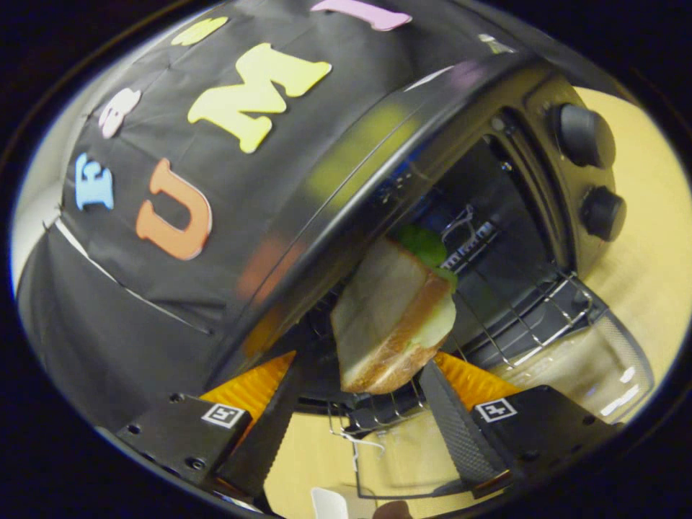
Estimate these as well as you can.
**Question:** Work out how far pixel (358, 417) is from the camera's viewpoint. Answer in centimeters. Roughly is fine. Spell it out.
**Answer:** nineteen centimetres

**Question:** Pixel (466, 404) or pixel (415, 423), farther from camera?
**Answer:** pixel (415, 423)

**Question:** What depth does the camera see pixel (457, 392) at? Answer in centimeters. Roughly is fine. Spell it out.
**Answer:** eight centimetres

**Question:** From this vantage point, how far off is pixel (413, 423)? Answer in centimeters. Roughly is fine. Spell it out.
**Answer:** sixteen centimetres

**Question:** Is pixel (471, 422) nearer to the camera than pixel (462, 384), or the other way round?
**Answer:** pixel (471, 422)

